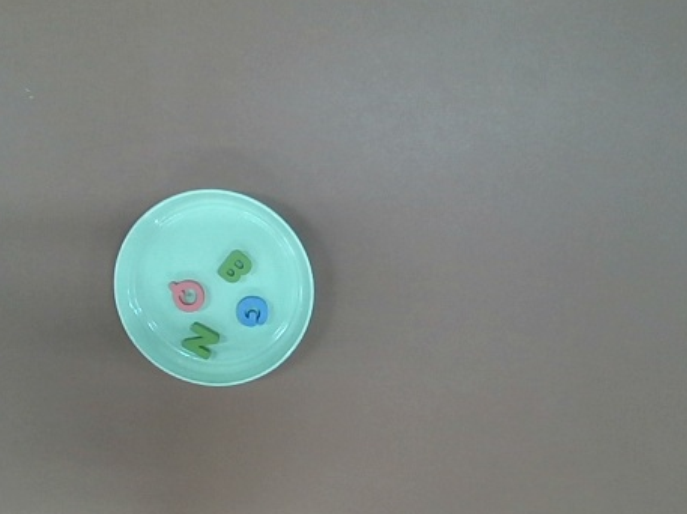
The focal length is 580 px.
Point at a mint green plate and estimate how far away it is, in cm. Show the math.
Position in the image: (212, 272)
Edge pixels: (115, 287), (313, 287)
Size in pixels = 313 - 115 = 198 px
Real size ≈ 19.7 cm
Depth = focal length · real size / size in pixels = 580 · 19.7 / 198 = 57.7 cm
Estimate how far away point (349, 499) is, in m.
0.661
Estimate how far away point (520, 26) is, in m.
0.518
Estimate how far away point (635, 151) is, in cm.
54.2
